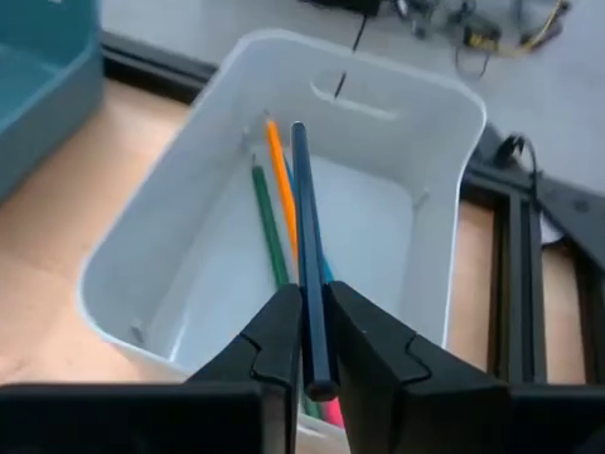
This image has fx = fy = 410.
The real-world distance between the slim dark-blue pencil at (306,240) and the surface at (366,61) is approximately 15.5 centimeters.
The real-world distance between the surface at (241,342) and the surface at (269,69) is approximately 20.8 centimeters.
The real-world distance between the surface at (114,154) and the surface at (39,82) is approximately 9.1 centimeters.
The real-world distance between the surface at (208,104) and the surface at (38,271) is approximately 13.1 centimeters.
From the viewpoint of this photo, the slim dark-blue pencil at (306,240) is 12.2 centimeters away.
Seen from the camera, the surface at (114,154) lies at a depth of 26.4 centimeters.
